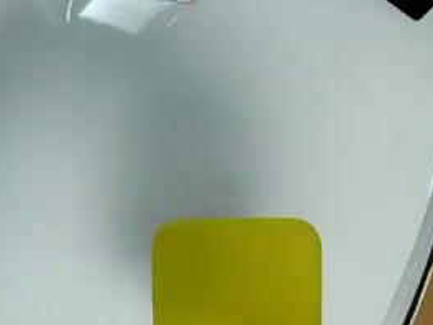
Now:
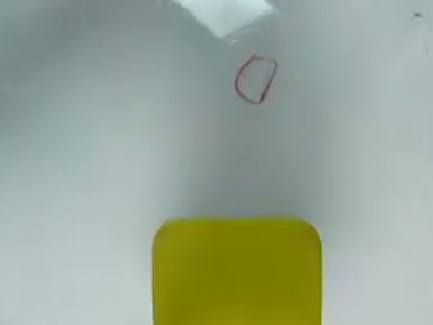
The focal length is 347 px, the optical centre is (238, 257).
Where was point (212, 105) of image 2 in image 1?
[156, 17]
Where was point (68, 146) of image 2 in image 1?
[42, 86]
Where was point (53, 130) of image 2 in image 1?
[24, 80]
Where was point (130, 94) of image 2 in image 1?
[83, 31]
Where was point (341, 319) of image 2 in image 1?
[334, 142]
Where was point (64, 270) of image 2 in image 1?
[68, 181]
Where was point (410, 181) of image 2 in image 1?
[344, 27]
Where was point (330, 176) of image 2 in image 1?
[274, 37]
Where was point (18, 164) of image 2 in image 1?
[0, 118]
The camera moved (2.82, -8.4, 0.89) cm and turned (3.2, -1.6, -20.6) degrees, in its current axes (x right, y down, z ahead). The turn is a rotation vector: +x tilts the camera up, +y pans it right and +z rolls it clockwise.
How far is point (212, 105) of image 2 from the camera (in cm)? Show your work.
In image 1: (156, 17)
Lens distortion: too large to triangulate
Depth by eye ≈ 22.7 cm
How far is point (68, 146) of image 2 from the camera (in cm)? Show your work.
In image 1: (42, 86)
Lens distortion: too large to triangulate
Depth by eye ≈ 21.1 cm
